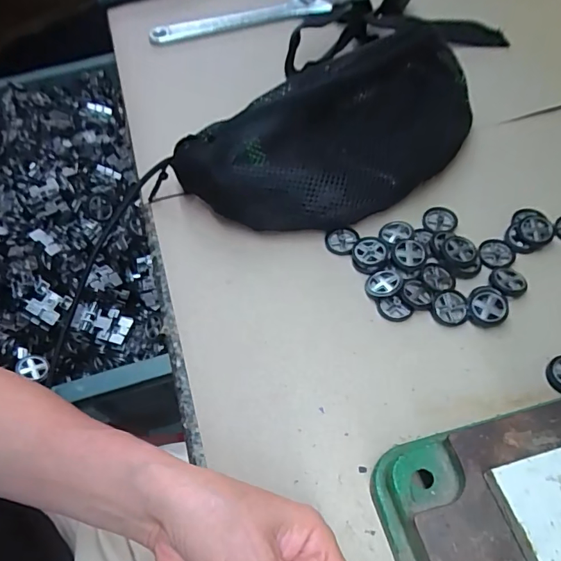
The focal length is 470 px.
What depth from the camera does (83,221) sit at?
47.6 centimetres

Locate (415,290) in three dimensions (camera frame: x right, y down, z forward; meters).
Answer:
(0.100, 0.009, 0.347)

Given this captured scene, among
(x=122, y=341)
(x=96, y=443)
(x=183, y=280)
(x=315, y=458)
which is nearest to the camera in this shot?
(x=96, y=443)

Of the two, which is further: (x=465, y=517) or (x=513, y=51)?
(x=513, y=51)

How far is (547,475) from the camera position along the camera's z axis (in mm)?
221

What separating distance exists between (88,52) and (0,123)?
0.506 ft

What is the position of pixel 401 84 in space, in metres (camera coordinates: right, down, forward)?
(0.101, -0.161, 0.422)

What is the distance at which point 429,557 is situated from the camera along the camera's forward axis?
210 mm

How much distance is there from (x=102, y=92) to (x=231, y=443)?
550mm

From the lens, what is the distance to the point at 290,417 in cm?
29.9

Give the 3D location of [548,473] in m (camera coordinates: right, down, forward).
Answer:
(0.134, 0.097, 0.222)

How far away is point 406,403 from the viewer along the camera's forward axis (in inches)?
11.85

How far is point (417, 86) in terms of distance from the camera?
0.44 meters

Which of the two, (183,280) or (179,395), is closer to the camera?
(179,395)

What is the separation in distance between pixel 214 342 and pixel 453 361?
0.560ft

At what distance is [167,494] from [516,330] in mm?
261

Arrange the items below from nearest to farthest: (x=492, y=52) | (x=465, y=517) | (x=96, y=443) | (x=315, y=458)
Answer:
(x=465, y=517), (x=96, y=443), (x=315, y=458), (x=492, y=52)

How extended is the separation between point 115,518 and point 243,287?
18.9cm

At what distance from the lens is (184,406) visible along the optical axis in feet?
1.01

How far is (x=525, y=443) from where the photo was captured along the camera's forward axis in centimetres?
24.3

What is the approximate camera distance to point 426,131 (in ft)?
1.41

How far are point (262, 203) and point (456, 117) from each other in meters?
0.20

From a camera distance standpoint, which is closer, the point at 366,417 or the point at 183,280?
the point at 366,417
